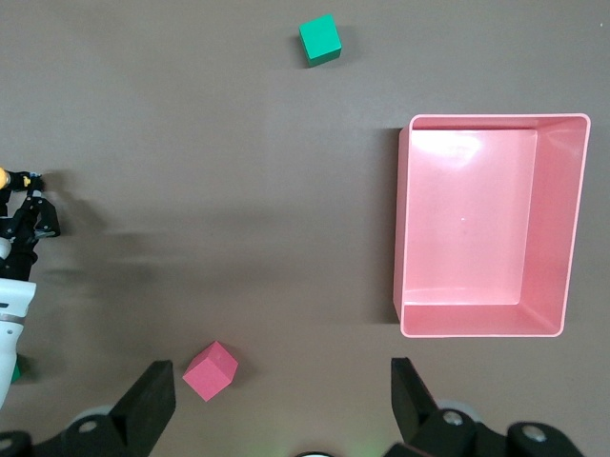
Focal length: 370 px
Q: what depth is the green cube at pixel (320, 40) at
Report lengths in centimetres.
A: 52.6cm.
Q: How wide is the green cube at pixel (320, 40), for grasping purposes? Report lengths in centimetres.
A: 5.1cm.
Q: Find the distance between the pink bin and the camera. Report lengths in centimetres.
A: 60.7cm.
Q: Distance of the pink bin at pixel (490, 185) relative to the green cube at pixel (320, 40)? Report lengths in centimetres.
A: 35.5cm.
